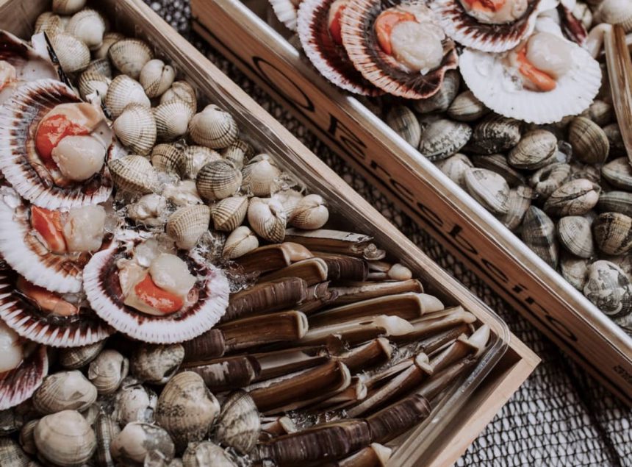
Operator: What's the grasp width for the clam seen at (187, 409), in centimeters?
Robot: Around 3.3 cm.
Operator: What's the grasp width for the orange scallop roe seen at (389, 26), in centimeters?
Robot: Around 1.0 cm.
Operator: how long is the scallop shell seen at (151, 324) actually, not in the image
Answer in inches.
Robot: Around 2.4 in.
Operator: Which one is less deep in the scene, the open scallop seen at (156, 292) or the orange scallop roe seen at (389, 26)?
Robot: The open scallop.
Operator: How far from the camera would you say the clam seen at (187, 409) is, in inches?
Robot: Around 14.9 in.
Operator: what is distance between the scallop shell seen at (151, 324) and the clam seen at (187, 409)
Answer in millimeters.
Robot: Around 41 mm.
